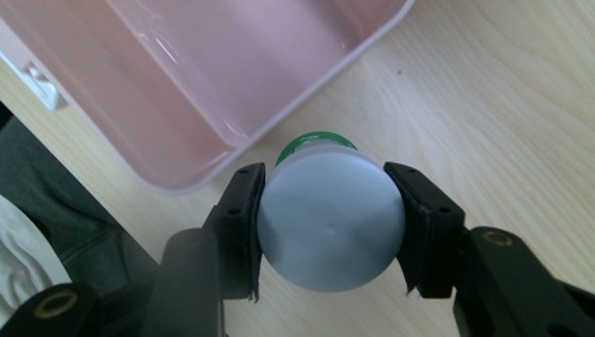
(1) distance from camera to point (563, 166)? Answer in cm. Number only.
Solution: 25.1
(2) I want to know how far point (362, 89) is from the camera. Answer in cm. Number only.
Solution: 25.2
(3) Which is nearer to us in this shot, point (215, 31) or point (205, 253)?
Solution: point (205, 253)
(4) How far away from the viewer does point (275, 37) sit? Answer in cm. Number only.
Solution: 24.7
